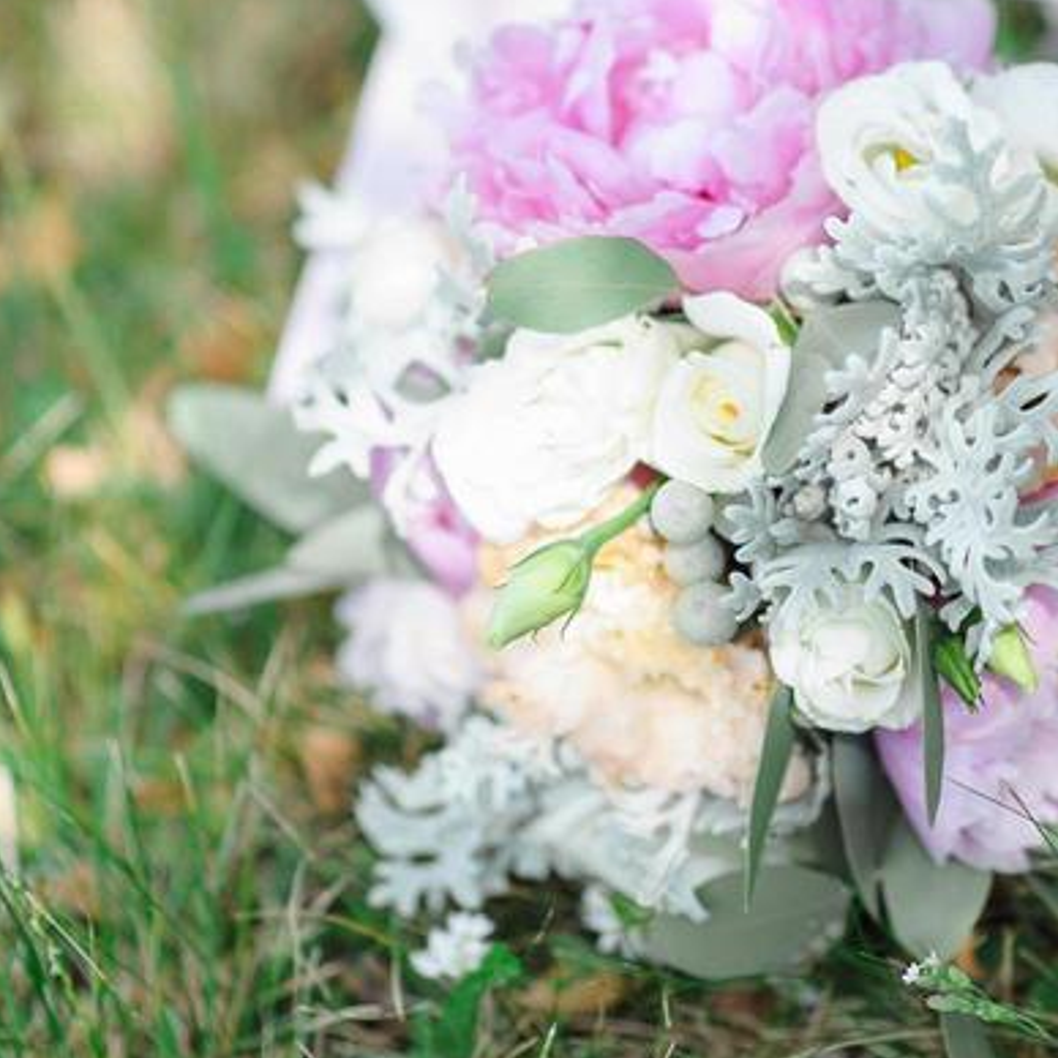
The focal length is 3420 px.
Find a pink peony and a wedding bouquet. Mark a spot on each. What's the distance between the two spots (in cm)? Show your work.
Pink peony: at (691, 102), depth ≈ 71.0 cm
Wedding bouquet: at (797, 421), depth ≈ 67.4 cm
Gap across the image ≈ 6.9 cm
Depth gap = 71.0 − 67.4 = 3.6 cm
Distance = √(gap across the image² + depth gap²) = √(6.9² + 3.6²) = 7.8 cm
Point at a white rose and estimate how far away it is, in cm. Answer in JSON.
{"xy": [552, 426], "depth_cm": 68.9}
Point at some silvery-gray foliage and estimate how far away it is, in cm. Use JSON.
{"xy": [925, 418], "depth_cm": 67.0}
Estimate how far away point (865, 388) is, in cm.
67.1
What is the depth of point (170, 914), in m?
0.782
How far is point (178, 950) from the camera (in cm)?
78.9
